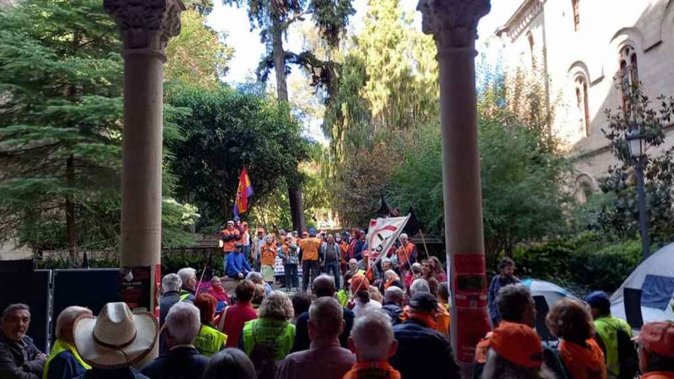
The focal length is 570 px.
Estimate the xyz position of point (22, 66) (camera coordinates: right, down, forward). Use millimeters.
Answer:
(-7421, -2908, 13336)

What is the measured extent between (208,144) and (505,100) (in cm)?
1267

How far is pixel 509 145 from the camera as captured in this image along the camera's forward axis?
61.0ft

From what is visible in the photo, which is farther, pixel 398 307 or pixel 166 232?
pixel 166 232

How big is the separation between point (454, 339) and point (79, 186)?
1094cm

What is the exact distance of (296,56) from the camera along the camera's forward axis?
1178 inches

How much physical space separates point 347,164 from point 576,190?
11.2 meters

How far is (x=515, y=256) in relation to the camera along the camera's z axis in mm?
20109

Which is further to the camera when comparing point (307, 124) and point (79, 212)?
point (307, 124)

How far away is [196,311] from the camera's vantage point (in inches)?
137

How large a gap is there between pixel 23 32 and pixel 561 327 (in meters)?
15.1

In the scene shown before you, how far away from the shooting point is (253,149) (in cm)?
2500

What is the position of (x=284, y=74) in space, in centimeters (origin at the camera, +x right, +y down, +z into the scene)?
(-271, -598, 2930)

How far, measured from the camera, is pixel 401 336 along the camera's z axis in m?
3.73

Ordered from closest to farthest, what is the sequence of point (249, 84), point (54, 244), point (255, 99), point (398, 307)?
point (398, 307) < point (54, 244) < point (255, 99) < point (249, 84)

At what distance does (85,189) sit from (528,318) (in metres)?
12.6

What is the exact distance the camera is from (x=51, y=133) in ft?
42.5

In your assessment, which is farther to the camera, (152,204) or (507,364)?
(152,204)

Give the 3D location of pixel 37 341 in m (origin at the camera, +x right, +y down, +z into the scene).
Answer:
(-3.52, 1.79, 6.67)

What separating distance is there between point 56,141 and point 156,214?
9.46 meters

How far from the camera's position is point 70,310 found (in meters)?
4.05

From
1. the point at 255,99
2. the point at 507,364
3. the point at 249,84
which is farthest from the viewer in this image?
the point at 249,84

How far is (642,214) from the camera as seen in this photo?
12.0 m
